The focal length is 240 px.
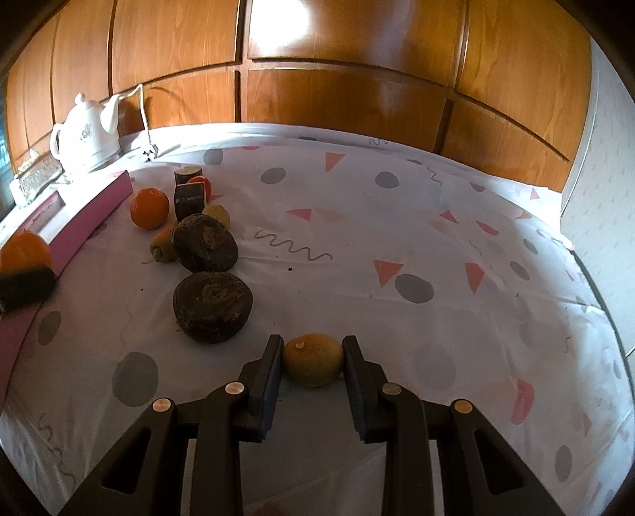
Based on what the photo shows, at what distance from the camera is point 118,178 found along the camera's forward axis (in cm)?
20.1

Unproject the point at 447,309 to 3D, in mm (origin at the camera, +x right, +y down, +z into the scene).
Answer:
(96, 23, 155)

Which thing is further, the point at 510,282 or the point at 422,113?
the point at 422,113

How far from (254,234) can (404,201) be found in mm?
175

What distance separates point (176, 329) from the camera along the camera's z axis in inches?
4.85

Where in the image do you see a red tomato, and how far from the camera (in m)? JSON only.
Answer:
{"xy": [201, 184], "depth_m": 0.188}

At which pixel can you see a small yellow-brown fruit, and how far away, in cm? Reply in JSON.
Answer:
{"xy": [314, 359], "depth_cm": 10.2}

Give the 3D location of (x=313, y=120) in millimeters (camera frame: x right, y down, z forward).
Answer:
(2, -286, 381)

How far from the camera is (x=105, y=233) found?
175 mm

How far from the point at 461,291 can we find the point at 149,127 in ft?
2.146

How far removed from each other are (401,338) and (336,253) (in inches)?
3.24

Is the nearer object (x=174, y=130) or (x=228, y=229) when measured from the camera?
(x=228, y=229)

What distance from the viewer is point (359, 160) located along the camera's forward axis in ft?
0.927

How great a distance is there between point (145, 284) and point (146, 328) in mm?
39

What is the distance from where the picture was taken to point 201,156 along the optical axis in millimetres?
288

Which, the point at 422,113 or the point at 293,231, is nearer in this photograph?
the point at 293,231

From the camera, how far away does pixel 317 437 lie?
93 mm

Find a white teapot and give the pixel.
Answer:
(85, 136)

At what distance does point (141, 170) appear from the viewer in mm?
264

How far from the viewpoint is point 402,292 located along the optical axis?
16.3cm

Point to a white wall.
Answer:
(607,198)

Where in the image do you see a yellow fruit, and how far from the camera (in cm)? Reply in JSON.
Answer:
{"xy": [218, 214], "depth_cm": 17.9}

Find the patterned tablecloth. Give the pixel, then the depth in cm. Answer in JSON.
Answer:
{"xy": [397, 237], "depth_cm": 21.0}
